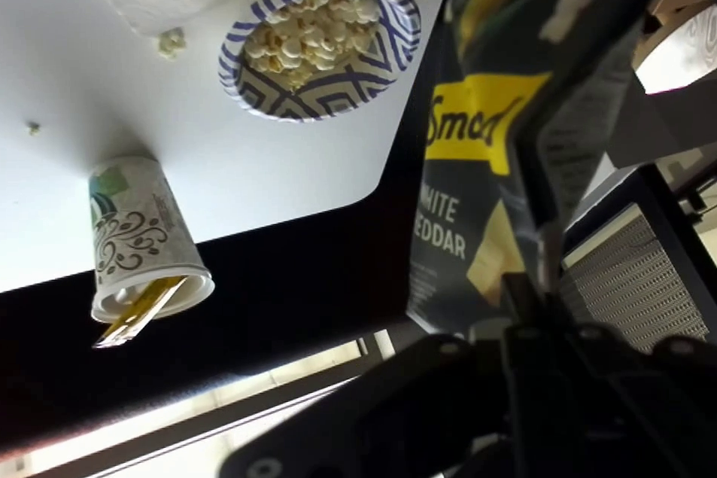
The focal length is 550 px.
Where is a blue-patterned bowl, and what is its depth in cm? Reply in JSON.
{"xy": [341, 88], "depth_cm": 46.1}
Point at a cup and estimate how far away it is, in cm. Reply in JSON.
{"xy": [147, 251], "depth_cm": 43.3}
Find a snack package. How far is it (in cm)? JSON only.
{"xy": [541, 22], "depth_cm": 13.8}
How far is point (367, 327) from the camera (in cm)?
111.8
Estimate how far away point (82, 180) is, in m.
0.47
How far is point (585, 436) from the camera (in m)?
0.09
